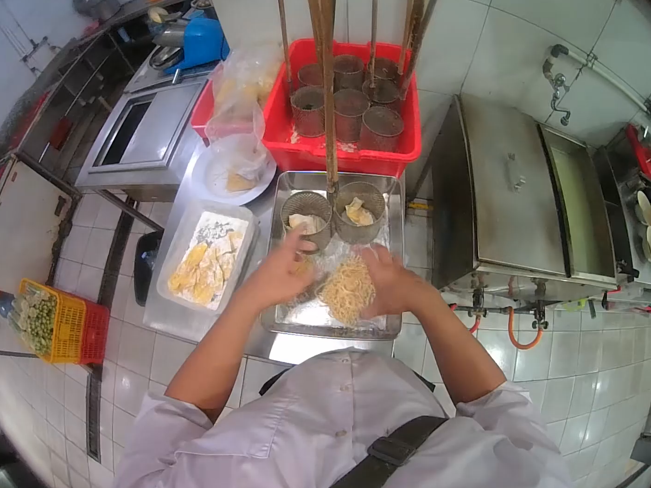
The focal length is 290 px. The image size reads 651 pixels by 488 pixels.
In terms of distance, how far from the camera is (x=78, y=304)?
1.169m

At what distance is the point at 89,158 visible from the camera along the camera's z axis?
0.780 meters

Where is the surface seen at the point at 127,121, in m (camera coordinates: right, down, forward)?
(-0.772, -0.498, 0.853)

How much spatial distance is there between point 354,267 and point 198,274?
1.120 feet

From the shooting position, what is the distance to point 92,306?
4.205 ft

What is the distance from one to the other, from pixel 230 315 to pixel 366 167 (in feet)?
1.616

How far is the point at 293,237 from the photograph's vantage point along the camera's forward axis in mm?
457

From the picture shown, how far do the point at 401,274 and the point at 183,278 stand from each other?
0.456 metres

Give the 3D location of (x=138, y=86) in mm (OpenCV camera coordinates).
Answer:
(-794, -696, 902)

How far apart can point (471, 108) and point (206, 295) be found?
936mm

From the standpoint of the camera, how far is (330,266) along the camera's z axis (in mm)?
614

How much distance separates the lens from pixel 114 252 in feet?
5.201

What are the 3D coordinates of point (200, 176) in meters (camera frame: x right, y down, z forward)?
(-0.319, -0.176, 0.672)

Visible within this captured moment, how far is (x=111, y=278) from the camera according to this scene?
5.005 ft

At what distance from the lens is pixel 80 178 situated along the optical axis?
2.479 ft

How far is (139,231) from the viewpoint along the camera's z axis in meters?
1.555
